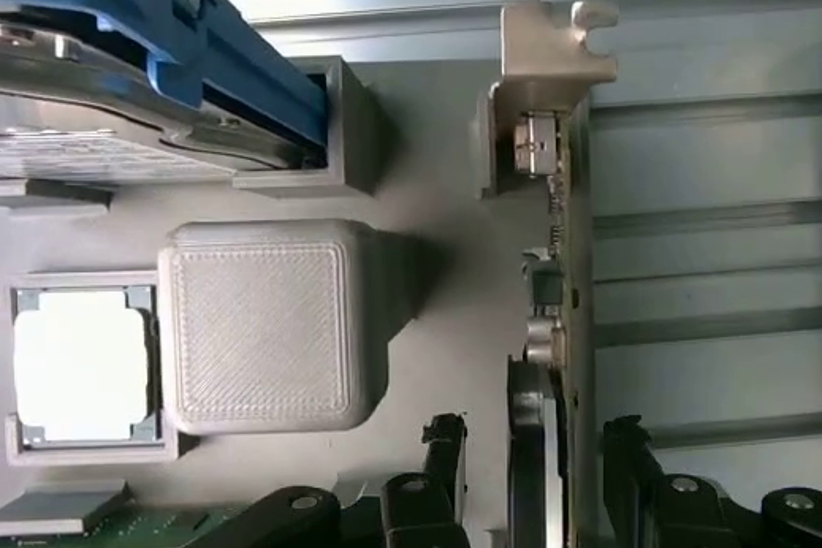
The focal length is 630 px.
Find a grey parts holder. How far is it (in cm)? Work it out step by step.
Position in the image: (282, 312)
Edge pixels: (285, 222), (292, 429)
Size in pixels = √((292 - 285)² + (429 - 222)²) = 207 px
Actual size ≈ 2.8 cm
Distance = focal length · actual size / size in pixels = 630 · 2.8 / 207 = 8.5 cm
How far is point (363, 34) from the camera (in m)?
0.227
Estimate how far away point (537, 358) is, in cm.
15.7
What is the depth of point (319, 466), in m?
0.223
